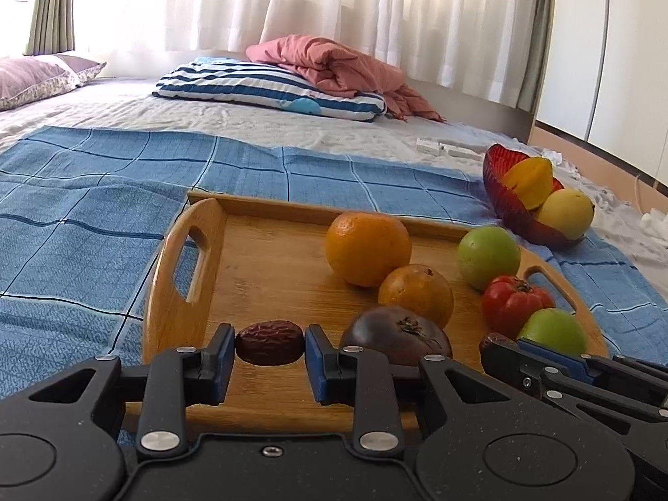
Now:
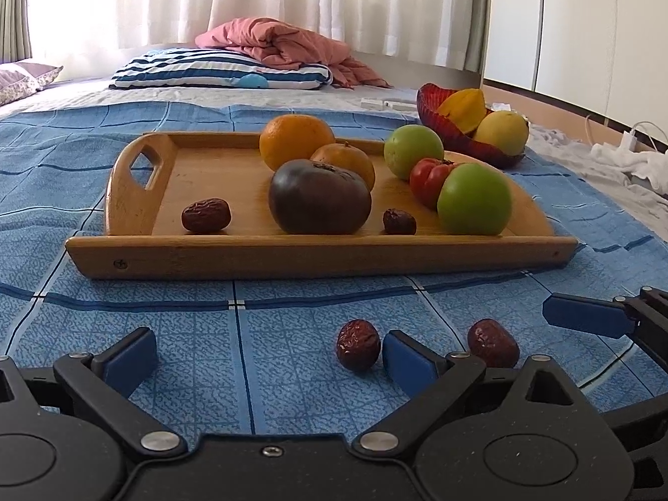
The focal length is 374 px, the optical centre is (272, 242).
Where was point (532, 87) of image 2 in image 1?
[585, 137]
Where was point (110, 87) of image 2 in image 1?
[153, 94]
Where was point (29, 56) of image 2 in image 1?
[72, 48]
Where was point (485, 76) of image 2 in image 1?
[537, 117]
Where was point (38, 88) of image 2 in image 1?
[78, 84]
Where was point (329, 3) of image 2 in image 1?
[387, 25]
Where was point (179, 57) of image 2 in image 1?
[229, 70]
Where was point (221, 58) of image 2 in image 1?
[273, 77]
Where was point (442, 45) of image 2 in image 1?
[497, 80]
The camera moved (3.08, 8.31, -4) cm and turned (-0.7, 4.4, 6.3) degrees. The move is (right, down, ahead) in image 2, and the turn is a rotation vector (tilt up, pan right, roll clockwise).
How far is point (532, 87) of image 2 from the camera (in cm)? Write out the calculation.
In image 1: (585, 137)
Lens distortion: too large to triangulate
Estimated depth ≈ 118.9 cm
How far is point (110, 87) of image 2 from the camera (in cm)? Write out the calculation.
In image 1: (153, 94)
Lens distortion: too large to triangulate
Estimated depth ≈ 108.8 cm
